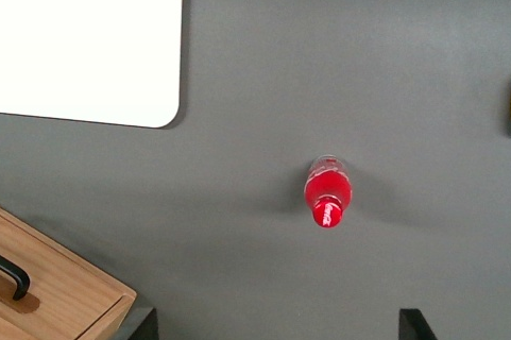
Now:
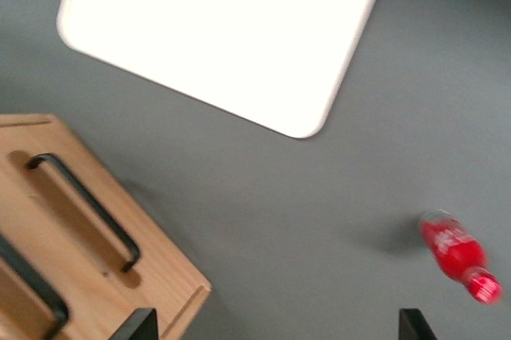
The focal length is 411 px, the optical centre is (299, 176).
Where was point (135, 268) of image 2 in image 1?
[32, 293]
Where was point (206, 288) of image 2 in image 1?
[130, 296]
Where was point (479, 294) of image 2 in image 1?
[324, 221]
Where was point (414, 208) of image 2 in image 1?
[298, 161]
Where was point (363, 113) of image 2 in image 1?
[217, 83]
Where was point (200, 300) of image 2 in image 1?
[120, 309]
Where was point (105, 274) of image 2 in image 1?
out of view
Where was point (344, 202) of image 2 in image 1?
[230, 175]
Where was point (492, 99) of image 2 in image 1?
[334, 30]
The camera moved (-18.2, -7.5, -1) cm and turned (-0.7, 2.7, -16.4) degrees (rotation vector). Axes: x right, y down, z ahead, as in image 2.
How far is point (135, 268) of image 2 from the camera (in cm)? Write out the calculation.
Same point in image 1: (32, 293)
Lens distortion: small
Corrected for the turn = (32, 293) rotated by (0.7, -2.7, 16.4) degrees = (-18, 206)
Parallax in x = -18 - 135 = -153 px
Pixels from centre = -18 - 299 = -317 px
Depth = (focal length * move right - pixels from centre * move ahead) / parallax = (411 * (-18.2) - (-317) * (-1)) / (-153) = (-7480.2 - 317) / (-153) = -7797.2 / (-153) = 51.0 cm
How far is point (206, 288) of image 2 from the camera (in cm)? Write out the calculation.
Same point in image 1: (130, 296)
Lens distortion: small
Corrected for the turn = (130, 296) rotated by (0.7, -2.7, 16.4) degrees = (81, 237)
Parallax in x = 81 - 206 = -125 px
Pixels from centre = 81 - 299 = -218 px
Depth = (focal length * move right - pixels from centre * move ahead) / parallax = (411 * (-18.2) - (-218) * (-1)) / (-125) = (-7480.2 - 218) / (-125) = -7698.2 / (-125) = 61.6 cm
